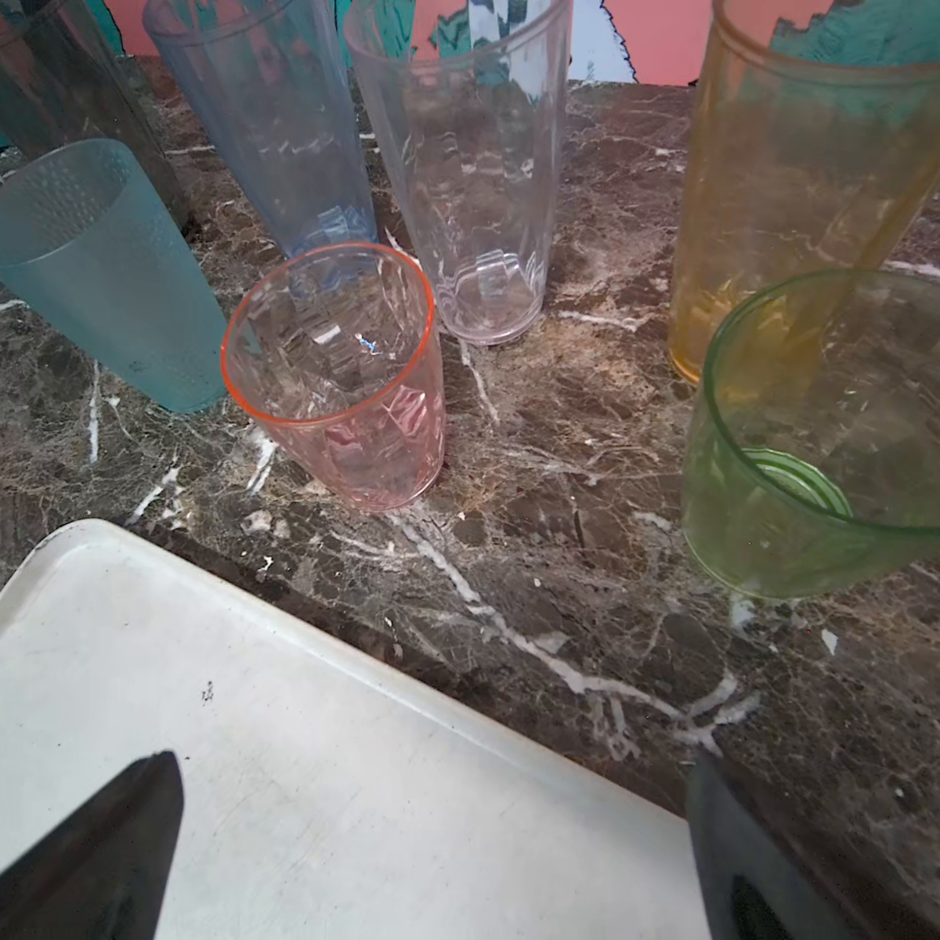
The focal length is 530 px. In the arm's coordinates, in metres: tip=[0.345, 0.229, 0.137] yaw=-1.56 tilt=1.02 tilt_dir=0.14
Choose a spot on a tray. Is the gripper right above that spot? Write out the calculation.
Tray: at (381, 817)
Spot straight below the gripper: (491, 807)
Gap right in the image ≈ -0.042 m
Gap up in the image ≈ -0.003 m
Image right, in the arm's axes = (cos(yaw), sin(yaw)) = (cos(-1.56), sin(-1.56)) = (0.011, -1.000)
Image up, in the arm's axes = (-sin(yaw), cos(yaw)) = (1.000, 0.011)
Move = gap right * image right + gap up * image up = -0.042 * (0.011, -1.000) + (-0.003) * (1.000, 0.011) = (-0.003, 0.042) m
New position = tip + move = (0.345, 0.229) + (-0.003, 0.042) = (0.342, 0.271) m
Distance to move = sqrt((-0.003)^2 + 0.042^2) = 0.042 m
Lined up (within 0.02 m)? 0.042 >= 0.02, so no
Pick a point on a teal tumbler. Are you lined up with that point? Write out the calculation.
Teal tumbler: at (78, 240)
Spot straight below the gripper: (491, 807)
Gap right in the image ≈ -0.143 m
Gap up in the image ≈ 0.187 m
Image right, in the arm's axes = (cos(yaw), sin(yaw)) = (cos(-1.56), sin(-1.56)) = (0.011, -1.000)
Image up, in the arm's axes = (-sin(yaw), cos(yaw)) = (1.000, 0.011)
Move = gap right * image right + gap up * image up = -0.143 * (0.011, -1.000) + 0.187 * (1.000, 0.011) = (0.185, 0.145) m
New position = tip + move = (0.345, 0.229) + (0.185, 0.145) = (0.530, 0.374) m
Distance to move = sqrt(0.185^2 + 0.145^2) = 0.235 m
Lined up (within 0.02 m)? 0.235 >= 0.02, so no
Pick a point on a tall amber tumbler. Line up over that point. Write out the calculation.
Tall amber tumbler: at (846, 103)
Spot straight below the gripper: (491, 807)
Gap right in the image ≈ 0.116 m
Gap up in the image ≈ 0.145 m
Image right, in the arm's axes = (cos(yaw), sin(yaw)) = (cos(-1.56), sin(-1.56)) = (0.011, -1.000)
Image up, in the arm's axes = (-sin(yaw), cos(yaw)) = (1.000, 0.011)
Move = gap right * image right + gap up * image up = 0.116 * (0.011, -1.000) + 0.145 * (1.000, 0.011) = (0.146, -0.114) m
New position = tip + move = (0.345, 0.229) + (0.146, -0.114) = (0.491, 0.115) m
Distance to move = sqrt(0.146^2 + (-0.114)^2) = 0.185 m
Lined up before the move (within 0.02 m)? 0.185 >= 0.02, so no
